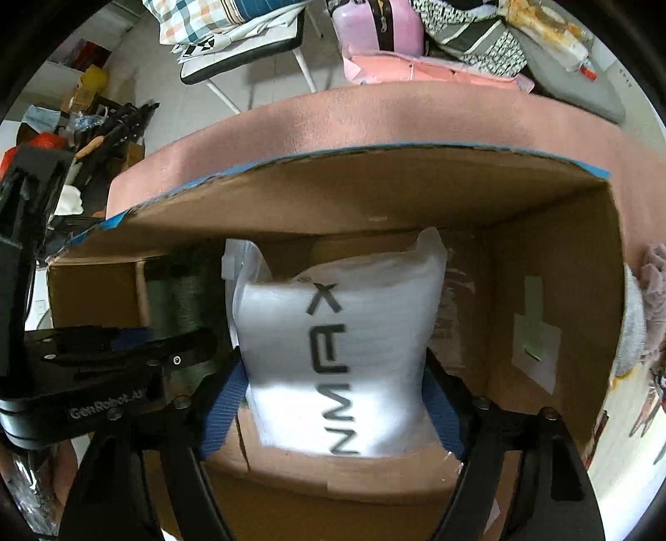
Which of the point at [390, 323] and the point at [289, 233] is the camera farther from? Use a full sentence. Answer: Checking the point at [390, 323] against the point at [289, 233], the farther from the camera turns out to be the point at [289, 233].
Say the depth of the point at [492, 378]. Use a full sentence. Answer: The range from the camera to the point at [492, 378] is 0.140 m.
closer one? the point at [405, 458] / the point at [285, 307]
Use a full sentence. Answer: In the comparison between the point at [405, 458] and the point at [285, 307], the closer to the camera is the point at [285, 307].
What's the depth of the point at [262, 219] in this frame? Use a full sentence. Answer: In camera coordinates, the point at [262, 219] has a depth of 0.116 m.
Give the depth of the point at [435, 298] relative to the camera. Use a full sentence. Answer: Relative to the camera, the point at [435, 298] sits at a depth of 0.101 m.
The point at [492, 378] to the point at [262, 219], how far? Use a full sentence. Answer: The point at [262, 219] lies at a distance from the point at [492, 378] of about 0.173 m.
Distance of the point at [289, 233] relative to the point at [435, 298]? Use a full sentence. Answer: Going straight from the point at [435, 298] to the point at [289, 233] covers 0.091 m.
